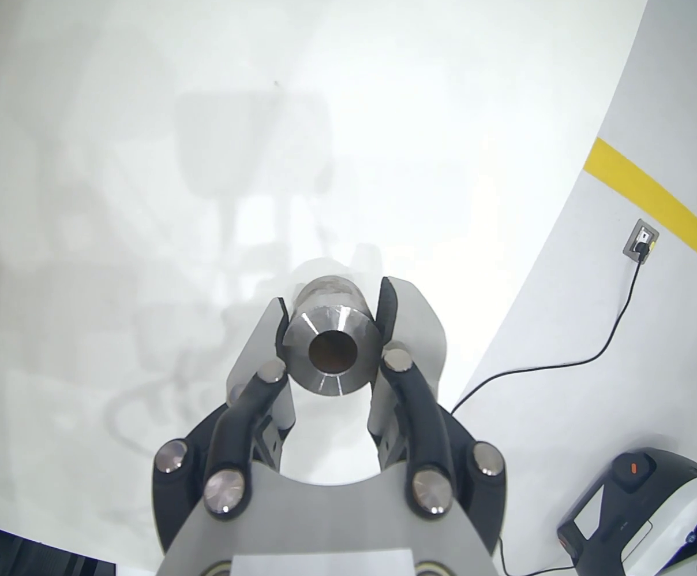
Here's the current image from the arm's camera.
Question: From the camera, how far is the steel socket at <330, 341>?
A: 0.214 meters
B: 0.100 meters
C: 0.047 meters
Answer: B

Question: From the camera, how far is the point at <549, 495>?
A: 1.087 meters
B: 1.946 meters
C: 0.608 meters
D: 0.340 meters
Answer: A

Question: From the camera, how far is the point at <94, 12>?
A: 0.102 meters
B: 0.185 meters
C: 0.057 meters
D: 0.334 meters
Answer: A

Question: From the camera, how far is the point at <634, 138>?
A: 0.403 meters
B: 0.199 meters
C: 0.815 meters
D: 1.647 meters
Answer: C

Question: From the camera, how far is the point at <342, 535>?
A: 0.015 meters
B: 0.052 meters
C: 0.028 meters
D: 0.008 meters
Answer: B

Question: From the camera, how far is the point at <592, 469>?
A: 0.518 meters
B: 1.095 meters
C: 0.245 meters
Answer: B

